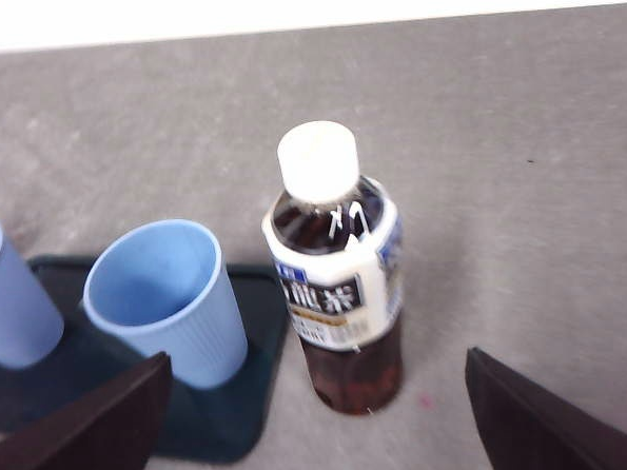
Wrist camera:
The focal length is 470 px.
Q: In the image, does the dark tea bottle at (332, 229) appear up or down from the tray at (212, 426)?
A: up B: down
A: A
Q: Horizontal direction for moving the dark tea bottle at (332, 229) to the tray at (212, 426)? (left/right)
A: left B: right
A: A
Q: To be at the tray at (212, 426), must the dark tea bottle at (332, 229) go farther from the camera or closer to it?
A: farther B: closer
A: A
